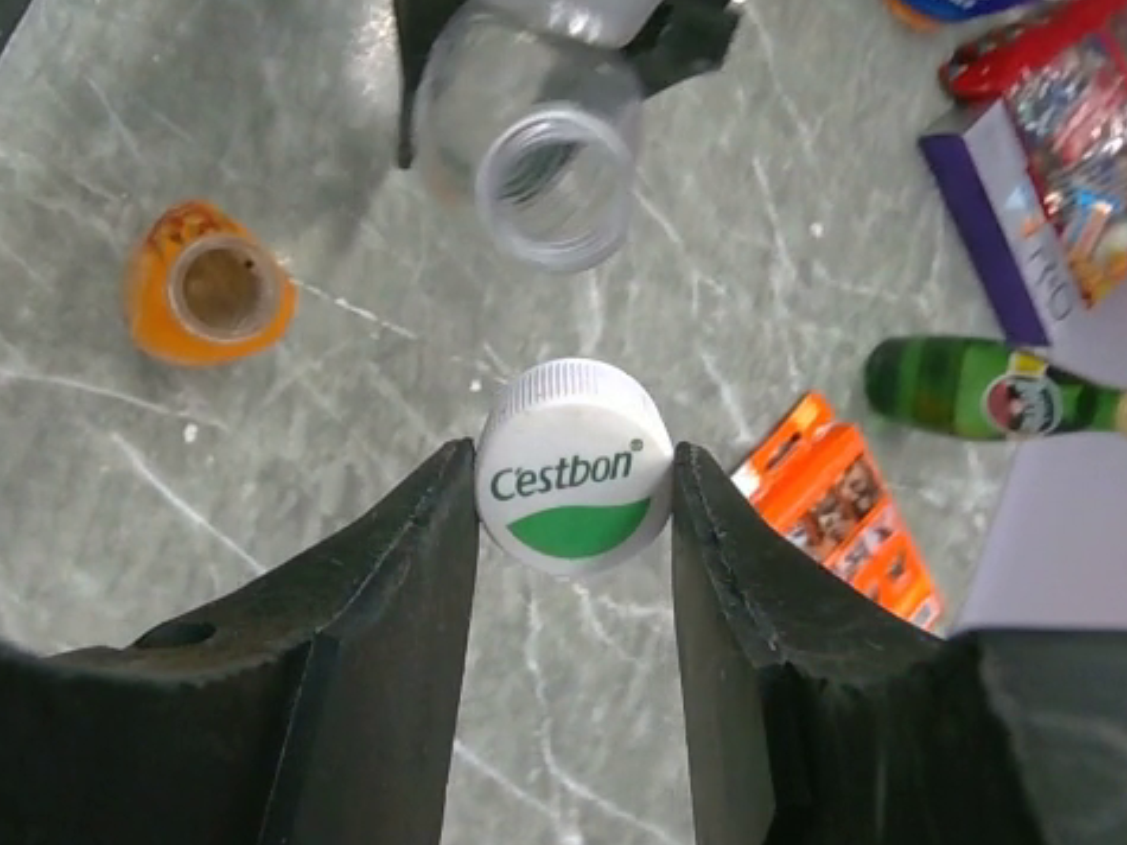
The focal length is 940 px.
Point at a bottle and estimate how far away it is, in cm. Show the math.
Position in the image: (954, 385)
Endpoints: (1012, 436), (1018, 349)
Apparent size = √((1018 - 1012)² + (436 - 349)²) = 87 px
True size ≈ 5.3 cm
Depth = focal length × true size / apparent size = 940 × 5.3 / 87 = 57.3 cm
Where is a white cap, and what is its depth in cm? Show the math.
Position in the image: (575, 449)
Endpoints: (575, 359), (575, 575)
Apparent size = 575 - 359 = 216 px
True size ≈ 3.4 cm
Depth = focal length × true size / apparent size = 940 × 3.4 / 216 = 14.8 cm
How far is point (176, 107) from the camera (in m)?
0.42
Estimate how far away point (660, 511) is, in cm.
14.4
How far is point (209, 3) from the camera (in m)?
0.42
